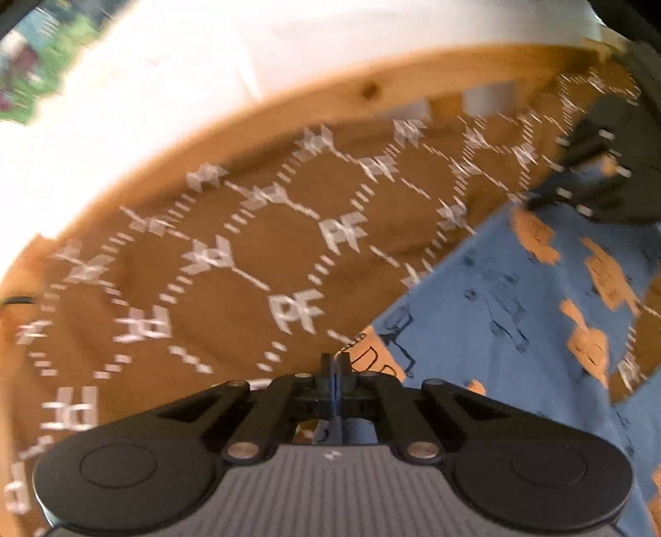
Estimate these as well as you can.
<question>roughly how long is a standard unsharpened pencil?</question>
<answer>About 19 cm, or 7.5 inches.</answer>
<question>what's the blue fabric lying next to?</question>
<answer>the brown printed fabric</answer>
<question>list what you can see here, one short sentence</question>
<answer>A brown cloth with white print, a blue cloth with orange and dark figures, a curved wooden frame, a pale surface, a patch of green and purple in the corner, a black gripper and another black mechanical part.</answer>
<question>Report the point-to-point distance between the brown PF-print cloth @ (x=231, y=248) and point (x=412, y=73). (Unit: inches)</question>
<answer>11.4 inches</answer>
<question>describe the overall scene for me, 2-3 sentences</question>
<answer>The camera looks past a black and grey gripper at fabric lying within a curved wooden frame. Some of the fabric is brown with white lettering and dashed lines, and some is blue with orange and dark figures. Another black mechanical part reaches in at the upper right.</answer>
